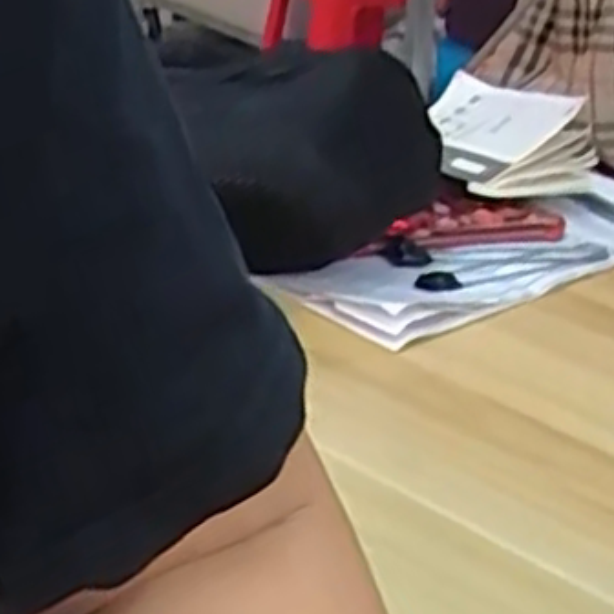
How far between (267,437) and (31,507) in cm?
5.1

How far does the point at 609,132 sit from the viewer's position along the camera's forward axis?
2.459 feet

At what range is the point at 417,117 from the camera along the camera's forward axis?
64.3 cm

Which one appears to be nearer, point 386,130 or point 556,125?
point 386,130

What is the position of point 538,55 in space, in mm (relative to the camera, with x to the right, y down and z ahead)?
(159, -173, 823)

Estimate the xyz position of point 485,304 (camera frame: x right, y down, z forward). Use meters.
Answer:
(0.088, -0.001, 0.589)

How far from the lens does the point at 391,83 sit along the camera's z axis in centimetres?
63.4

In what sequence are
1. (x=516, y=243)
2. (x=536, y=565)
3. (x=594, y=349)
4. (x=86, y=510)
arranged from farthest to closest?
(x=516, y=243) → (x=594, y=349) → (x=536, y=565) → (x=86, y=510)

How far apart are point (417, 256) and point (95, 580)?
40.2 cm

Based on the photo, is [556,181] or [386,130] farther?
[556,181]

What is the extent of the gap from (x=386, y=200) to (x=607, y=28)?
8.71 inches

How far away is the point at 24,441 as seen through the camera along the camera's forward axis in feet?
0.752

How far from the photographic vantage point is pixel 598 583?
0.404 metres

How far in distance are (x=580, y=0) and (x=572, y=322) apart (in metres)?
0.267

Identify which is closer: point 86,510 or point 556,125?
point 86,510

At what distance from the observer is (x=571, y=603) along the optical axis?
1.287 ft

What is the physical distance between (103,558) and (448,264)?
1.318 ft

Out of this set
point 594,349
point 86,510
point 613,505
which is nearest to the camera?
point 86,510

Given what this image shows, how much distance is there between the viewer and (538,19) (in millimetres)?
816

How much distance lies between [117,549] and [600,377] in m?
0.350

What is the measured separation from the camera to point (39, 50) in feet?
0.690

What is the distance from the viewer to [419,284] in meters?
0.602

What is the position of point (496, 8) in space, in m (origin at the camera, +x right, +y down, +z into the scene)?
(0.362, -0.571, 2.288)
